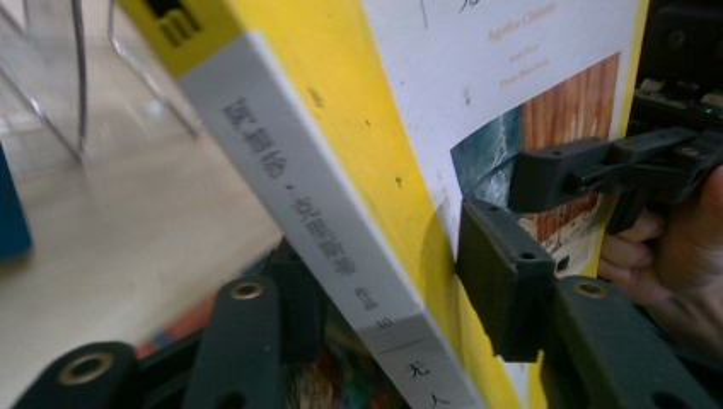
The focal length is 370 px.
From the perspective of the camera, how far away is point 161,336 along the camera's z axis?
0.613 ft

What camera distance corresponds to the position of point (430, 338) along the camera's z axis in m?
0.098

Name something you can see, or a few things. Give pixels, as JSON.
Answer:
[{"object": "book", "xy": [341, 103]}]

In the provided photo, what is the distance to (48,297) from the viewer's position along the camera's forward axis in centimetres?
17.3

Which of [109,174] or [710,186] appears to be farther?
[109,174]

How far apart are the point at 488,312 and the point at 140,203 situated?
0.222 m

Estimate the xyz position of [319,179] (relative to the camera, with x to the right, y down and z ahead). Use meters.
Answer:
(-0.008, -0.005, 0.074)

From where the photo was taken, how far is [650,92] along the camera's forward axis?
18.4 cm

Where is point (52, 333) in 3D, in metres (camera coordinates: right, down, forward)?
(-0.140, 0.058, 0.166)

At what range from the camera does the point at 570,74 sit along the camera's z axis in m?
0.135

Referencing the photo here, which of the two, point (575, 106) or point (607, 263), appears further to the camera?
point (607, 263)

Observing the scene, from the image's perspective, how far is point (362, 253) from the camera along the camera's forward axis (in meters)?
0.083

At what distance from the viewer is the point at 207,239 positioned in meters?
0.237

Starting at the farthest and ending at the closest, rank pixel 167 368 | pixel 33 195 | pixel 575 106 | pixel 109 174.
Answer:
pixel 109 174 → pixel 33 195 → pixel 575 106 → pixel 167 368

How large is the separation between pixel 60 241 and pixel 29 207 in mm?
26

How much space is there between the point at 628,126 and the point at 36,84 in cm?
36.0

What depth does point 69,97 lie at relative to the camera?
10.08 inches
